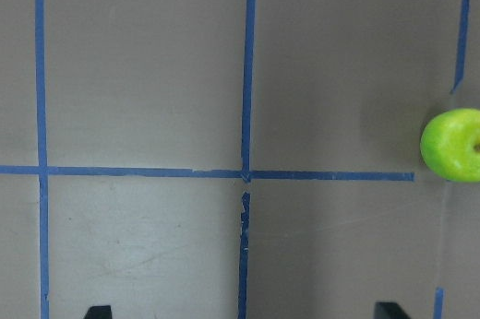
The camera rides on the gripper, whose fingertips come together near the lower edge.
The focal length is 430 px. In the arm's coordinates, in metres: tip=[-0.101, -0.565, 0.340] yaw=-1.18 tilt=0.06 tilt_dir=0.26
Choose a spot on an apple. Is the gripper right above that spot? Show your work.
Apple: at (460, 141)
Spot straight below the gripper: (218, 193)
Offset right in the image ≈ 0.250 m
Offset up in the image ≈ 0.057 m
Image right, in the arm's axes = (cos(yaw), sin(yaw)) = (cos(-1.18), sin(-1.18)) = (0.381, -0.925)
Image up, in the arm's axes = (-sin(yaw), cos(yaw)) = (0.925, 0.381)
Move = offset right · image right + offset up · image up = 0.250 · (0.381, -0.925) + 0.057 · (0.925, 0.381) = (0.148, -0.210) m
New position = tip + move = (-0.101, -0.565) + (0.148, -0.210) = (0.047, -0.775) m
Distance to move = √(0.148² + (-0.210)²) = 0.257 m
Lined up (within 0.02 m)? 0.257 ≥ 0.02, so no
